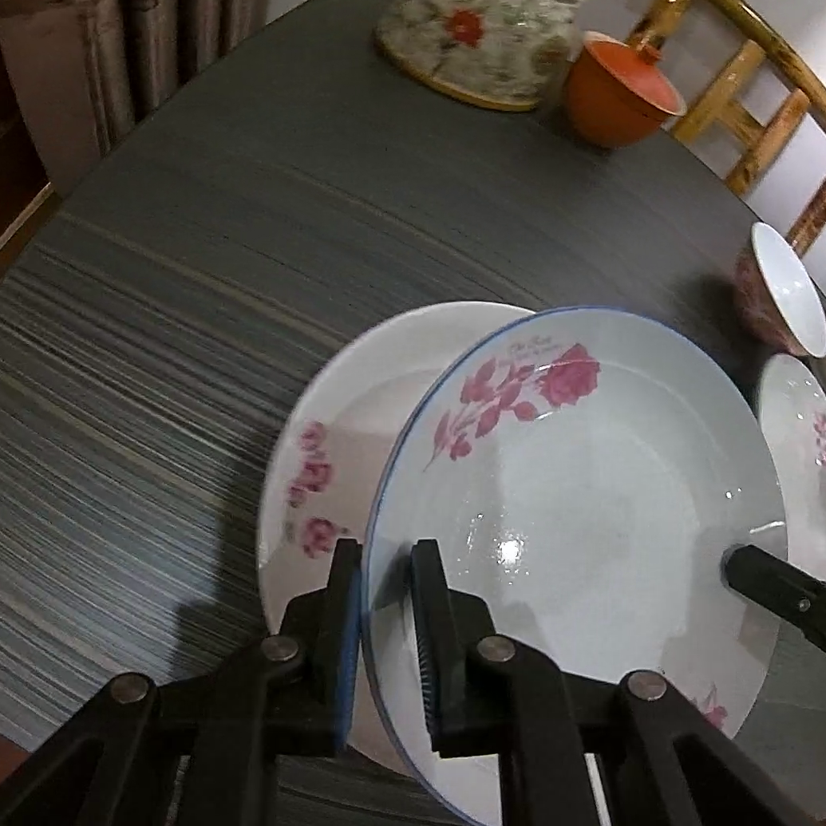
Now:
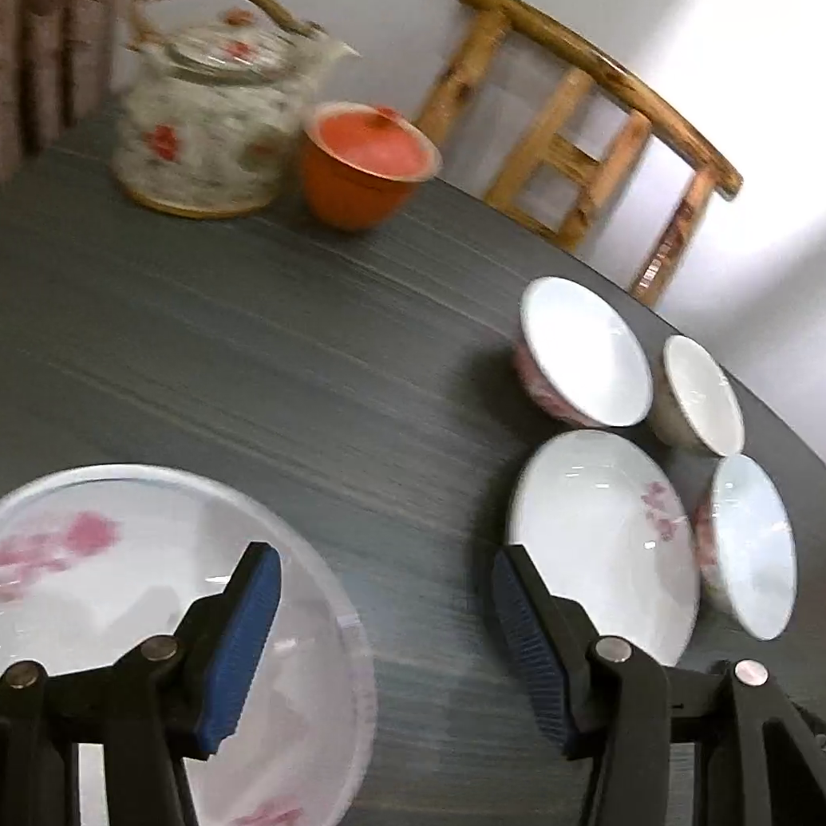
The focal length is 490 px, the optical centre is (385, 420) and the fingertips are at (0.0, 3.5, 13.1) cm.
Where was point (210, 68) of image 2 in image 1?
out of view
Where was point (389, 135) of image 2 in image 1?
[652, 70]
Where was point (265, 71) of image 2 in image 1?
out of view
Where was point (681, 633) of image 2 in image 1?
out of view
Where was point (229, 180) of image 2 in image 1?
[519, 77]
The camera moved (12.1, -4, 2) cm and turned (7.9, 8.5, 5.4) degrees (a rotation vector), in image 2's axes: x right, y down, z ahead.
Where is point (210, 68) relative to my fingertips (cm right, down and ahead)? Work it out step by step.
In image 1: out of view, so can't triangulate
Depth ≈ 21.0 cm
Right of the camera ≈ -9.8 cm
Down from the camera ≈ -19.8 cm
From the fingertips = (right, down, depth) − fingertips = (-9.8, -19.8, 21.0) − (0.0, 3.5, 13.1) = (-9.8, -23.3, 7.9) cm
Would closing now pinch that exact spot? no
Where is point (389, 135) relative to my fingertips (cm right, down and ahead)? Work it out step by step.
In image 1: (652, 70)
Lens distortion: too large to triangulate
Depth ≈ 27.4 cm
Right of the camera ≈ 0.2 cm
Down from the camera ≈ -18.2 cm
From the fingertips = (right, down, depth) − fingertips = (0.2, -18.2, 27.4) − (0.0, 3.5, 13.1) = (0.2, -21.7, 14.3) cm
Would closing now pinch that exact spot? no
